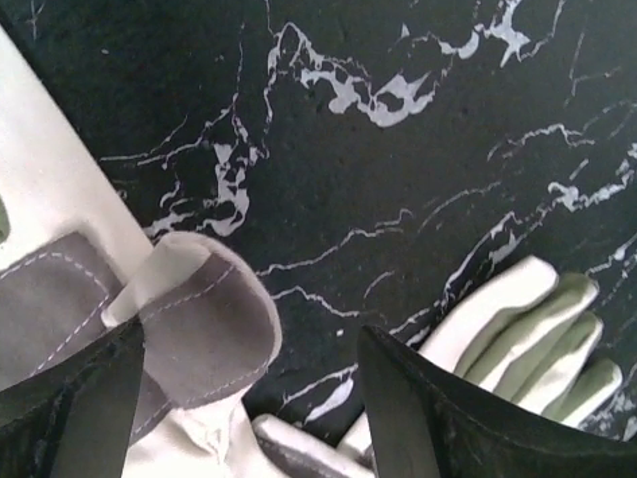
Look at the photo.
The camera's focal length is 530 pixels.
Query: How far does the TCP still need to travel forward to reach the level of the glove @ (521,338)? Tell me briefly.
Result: The glove @ (521,338) is 50 mm ahead.
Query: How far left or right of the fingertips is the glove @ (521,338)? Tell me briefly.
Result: 124 mm to the right, approximately.
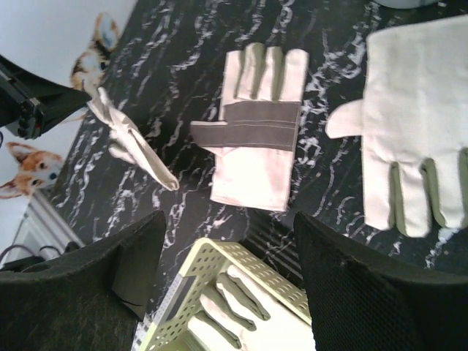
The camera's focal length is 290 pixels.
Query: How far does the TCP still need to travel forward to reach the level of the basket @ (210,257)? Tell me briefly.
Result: The basket @ (210,257) is 93 mm ahead.
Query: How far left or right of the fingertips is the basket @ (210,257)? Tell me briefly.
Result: 31 mm to the left, approximately.
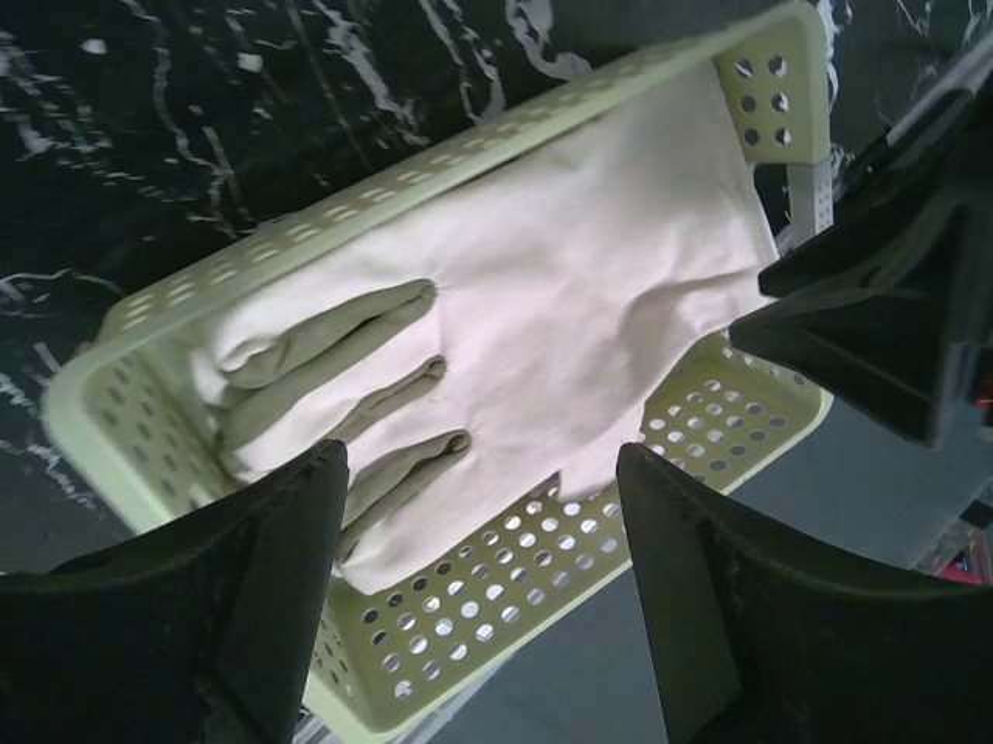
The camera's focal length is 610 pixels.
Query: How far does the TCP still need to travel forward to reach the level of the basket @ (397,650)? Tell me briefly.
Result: The basket @ (397,650) is 5 mm ahead.
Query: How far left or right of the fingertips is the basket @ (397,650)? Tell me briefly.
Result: 41 mm to the left, approximately.
